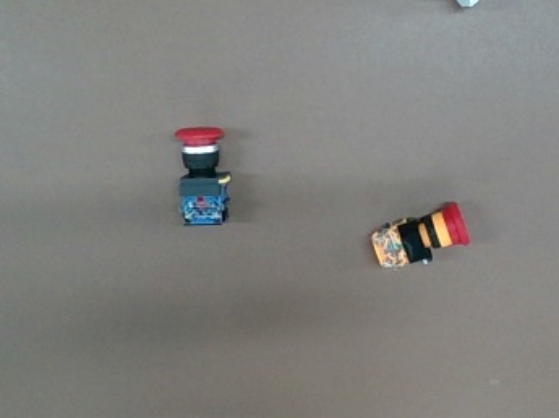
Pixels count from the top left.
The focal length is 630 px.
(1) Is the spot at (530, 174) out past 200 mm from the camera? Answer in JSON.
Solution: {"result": true}
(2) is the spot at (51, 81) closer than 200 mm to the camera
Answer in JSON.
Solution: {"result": false}
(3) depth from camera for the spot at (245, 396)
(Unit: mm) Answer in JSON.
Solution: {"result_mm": 579}
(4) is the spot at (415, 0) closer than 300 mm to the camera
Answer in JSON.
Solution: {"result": false}
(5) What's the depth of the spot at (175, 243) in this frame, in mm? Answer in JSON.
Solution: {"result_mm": 563}
